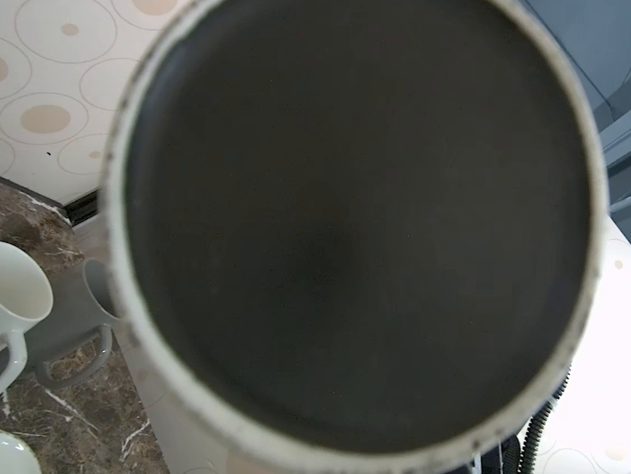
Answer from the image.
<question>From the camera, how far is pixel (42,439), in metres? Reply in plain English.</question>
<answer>Around 0.481 m.</answer>
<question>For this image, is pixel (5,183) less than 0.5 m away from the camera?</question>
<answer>No.</answer>
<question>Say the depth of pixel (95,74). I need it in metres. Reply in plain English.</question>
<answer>Roughly 0.600 m.</answer>
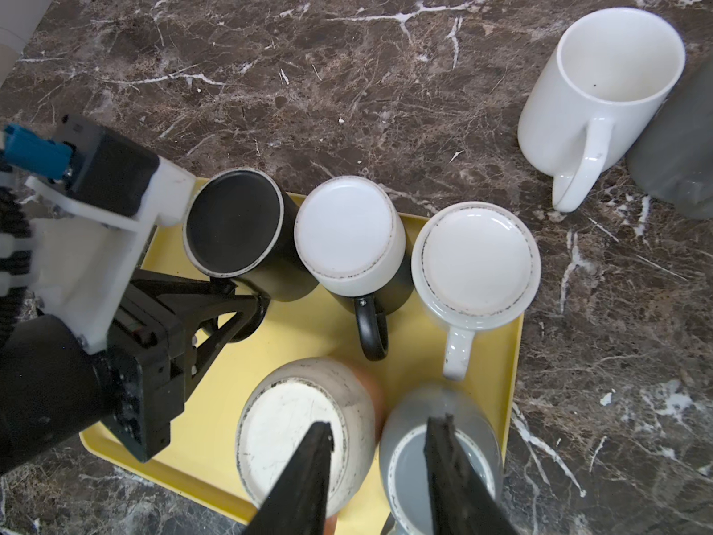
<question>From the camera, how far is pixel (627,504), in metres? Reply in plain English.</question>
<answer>Around 0.203 m.</answer>
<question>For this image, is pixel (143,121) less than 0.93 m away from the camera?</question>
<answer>Yes.</answer>
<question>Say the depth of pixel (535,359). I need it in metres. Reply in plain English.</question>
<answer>Roughly 0.239 m.</answer>
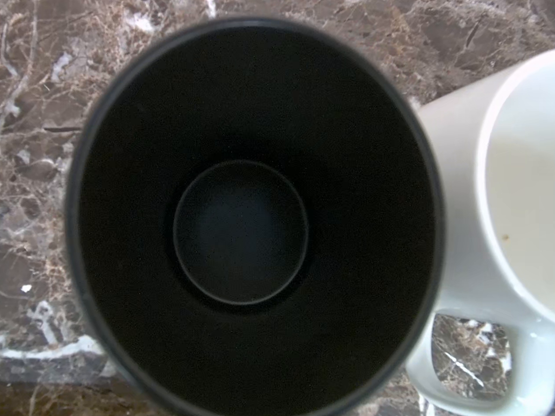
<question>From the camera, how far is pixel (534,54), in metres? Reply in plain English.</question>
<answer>Around 0.208 m.</answer>
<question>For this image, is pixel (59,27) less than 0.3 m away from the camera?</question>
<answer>Yes.</answer>
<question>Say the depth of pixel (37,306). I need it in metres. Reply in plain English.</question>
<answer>Roughly 0.135 m.</answer>
